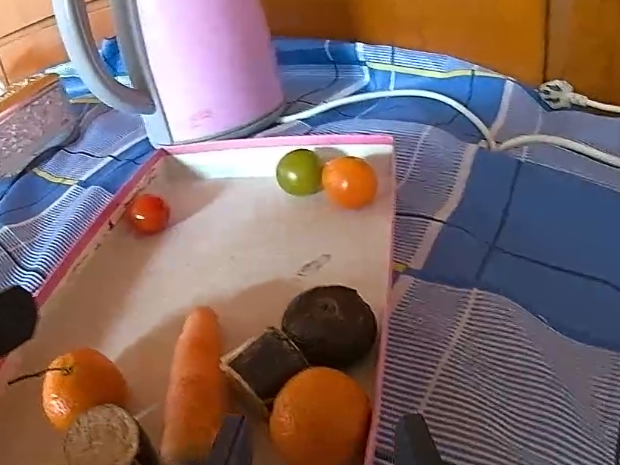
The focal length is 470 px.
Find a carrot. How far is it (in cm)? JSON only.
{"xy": [195, 382], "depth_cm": 18.0}
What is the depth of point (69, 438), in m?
0.163
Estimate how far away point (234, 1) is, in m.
0.333
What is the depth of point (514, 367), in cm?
20.8
